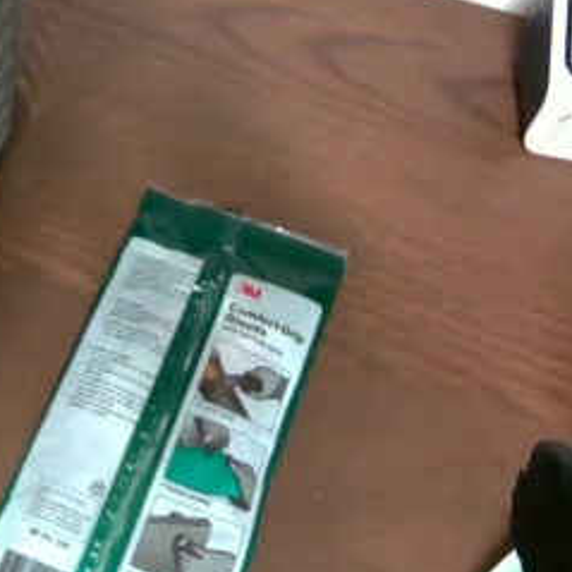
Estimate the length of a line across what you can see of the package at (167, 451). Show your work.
Actual size ≈ 13.0 cm
Edges: (45, 410), (265, 484)
Apparent size = √((265 − 45)² + (484 − 410)²) = 232 px
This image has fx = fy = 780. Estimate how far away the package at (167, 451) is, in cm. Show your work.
Distance from the camera = focal length × actual size ÷ apparent size = 780 × 13.0 ÷ 232 = 43.7 cm
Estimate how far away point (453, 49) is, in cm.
63.0
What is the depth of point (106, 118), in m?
0.555
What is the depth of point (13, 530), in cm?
40.5
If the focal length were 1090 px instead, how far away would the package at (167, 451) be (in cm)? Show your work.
Distance from the camera = focal length × actual size ÷ apparent size = 1090 × 13.0 ÷ 232 = 61.1 cm
